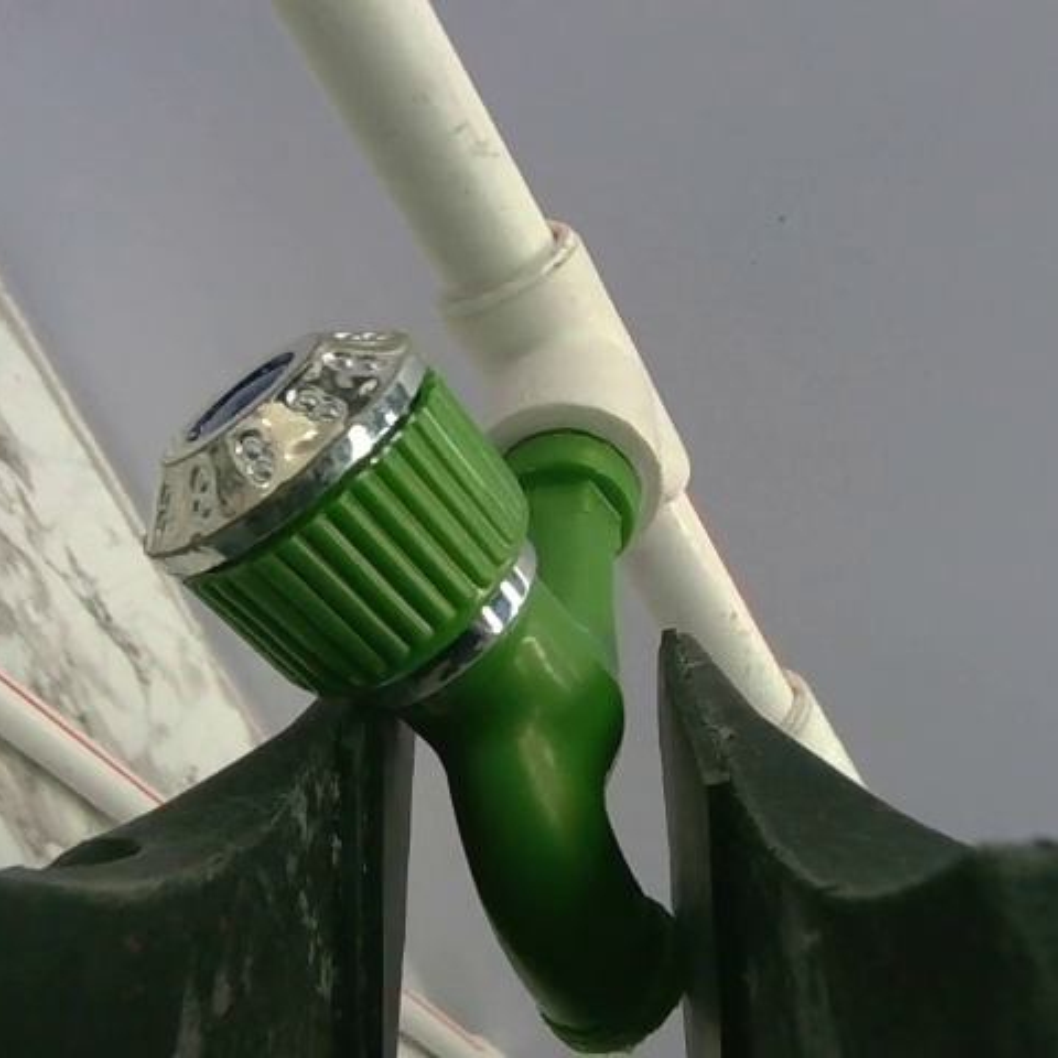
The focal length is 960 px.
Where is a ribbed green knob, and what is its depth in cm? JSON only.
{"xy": [340, 501], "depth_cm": 9.5}
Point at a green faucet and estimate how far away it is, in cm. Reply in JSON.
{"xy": [397, 556], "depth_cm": 10.0}
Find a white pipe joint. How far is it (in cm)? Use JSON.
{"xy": [541, 331], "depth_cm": 18.5}
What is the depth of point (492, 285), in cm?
18.2
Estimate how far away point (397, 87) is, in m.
0.162
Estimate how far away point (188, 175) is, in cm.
63.7
